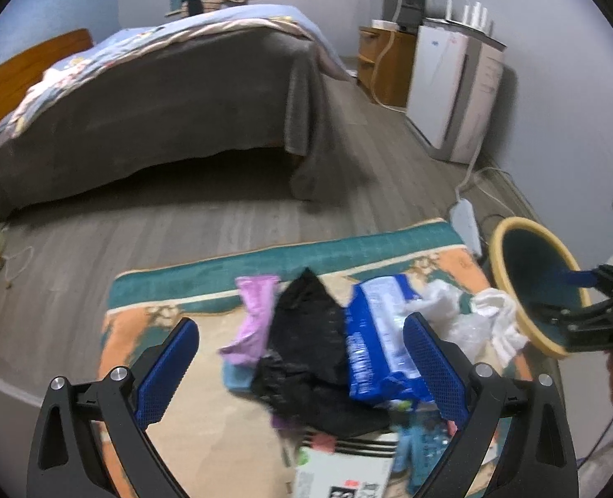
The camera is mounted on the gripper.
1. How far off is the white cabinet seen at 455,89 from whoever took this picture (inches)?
about 27.3 in
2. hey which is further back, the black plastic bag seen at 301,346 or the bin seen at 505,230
the bin
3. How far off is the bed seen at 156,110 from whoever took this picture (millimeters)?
about 543 mm
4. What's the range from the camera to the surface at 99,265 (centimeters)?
about 57.2 cm
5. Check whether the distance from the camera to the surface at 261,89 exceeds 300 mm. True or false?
true
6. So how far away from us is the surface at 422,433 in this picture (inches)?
about 6.1 in
